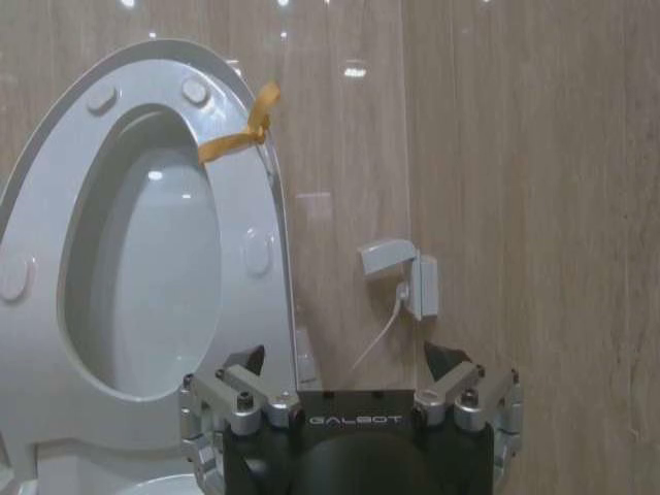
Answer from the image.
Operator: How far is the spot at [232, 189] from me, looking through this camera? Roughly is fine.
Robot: 17 inches
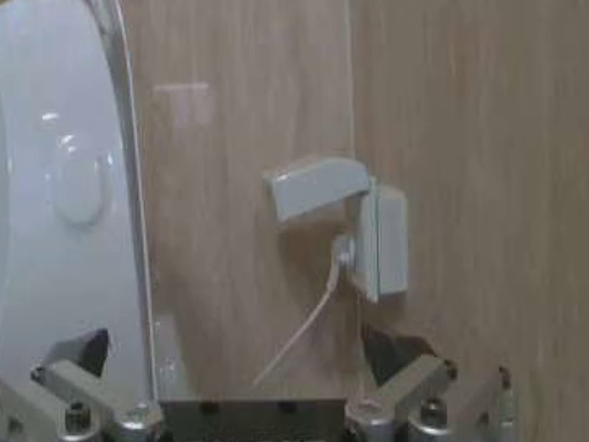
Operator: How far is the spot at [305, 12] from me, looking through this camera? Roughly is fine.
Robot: 27 inches
